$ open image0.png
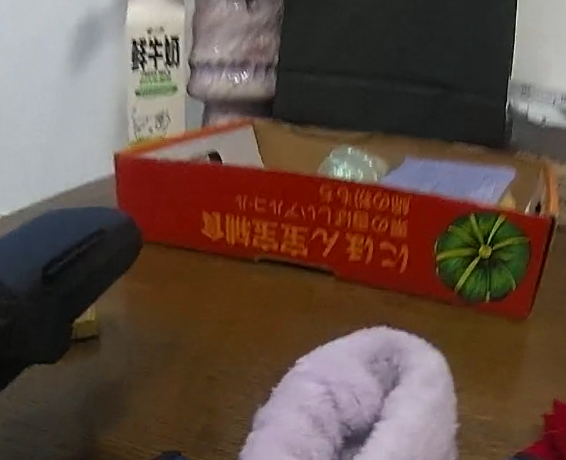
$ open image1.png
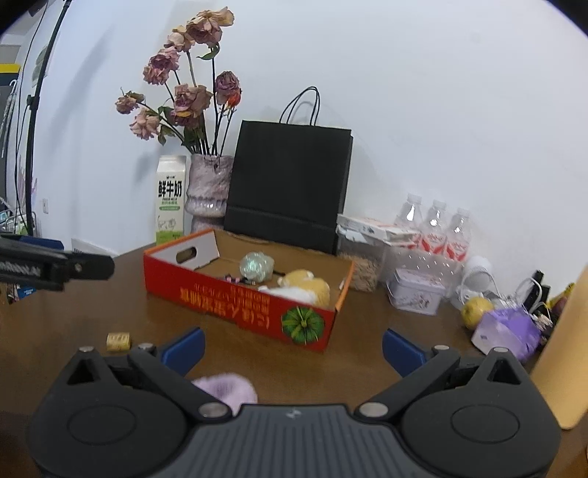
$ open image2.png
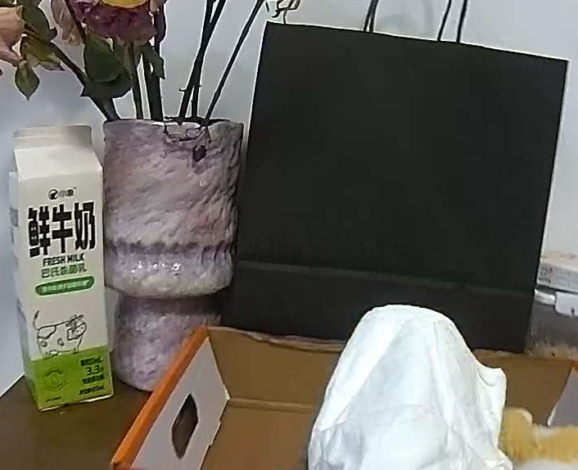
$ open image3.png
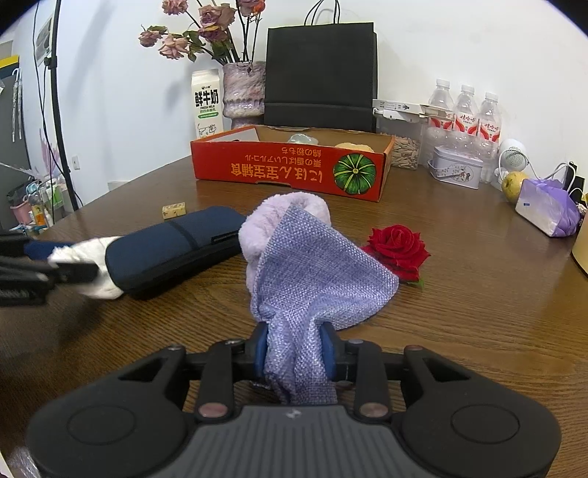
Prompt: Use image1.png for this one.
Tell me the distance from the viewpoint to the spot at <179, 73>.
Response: approximately 63.5 cm

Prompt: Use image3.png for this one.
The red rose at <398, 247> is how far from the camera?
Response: approximately 20.4 cm

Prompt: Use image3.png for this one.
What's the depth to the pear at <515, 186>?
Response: approximately 38.1 cm

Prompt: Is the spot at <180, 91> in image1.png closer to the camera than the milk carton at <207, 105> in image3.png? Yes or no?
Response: yes

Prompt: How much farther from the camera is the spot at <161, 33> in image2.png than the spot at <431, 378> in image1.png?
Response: 37.7 cm

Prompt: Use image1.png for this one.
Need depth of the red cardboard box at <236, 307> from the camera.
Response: approximately 37.5 cm

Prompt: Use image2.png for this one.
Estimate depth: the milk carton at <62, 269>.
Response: approximately 47.9 cm

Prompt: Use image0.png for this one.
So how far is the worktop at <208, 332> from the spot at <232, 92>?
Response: approximately 38.4 cm

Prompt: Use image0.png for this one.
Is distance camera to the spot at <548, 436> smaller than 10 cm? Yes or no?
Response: no

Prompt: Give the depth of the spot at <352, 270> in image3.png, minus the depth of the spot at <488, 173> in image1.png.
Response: -33.8 cm

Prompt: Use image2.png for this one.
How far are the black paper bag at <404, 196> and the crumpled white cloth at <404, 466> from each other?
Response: approximately 37.2 cm

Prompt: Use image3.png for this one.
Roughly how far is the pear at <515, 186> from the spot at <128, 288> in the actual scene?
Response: approximately 60.9 cm

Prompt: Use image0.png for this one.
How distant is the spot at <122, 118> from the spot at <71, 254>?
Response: approximately 72.0 cm

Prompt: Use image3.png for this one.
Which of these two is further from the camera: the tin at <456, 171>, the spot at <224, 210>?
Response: the tin at <456, 171>

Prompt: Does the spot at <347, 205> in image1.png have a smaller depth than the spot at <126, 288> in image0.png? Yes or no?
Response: no

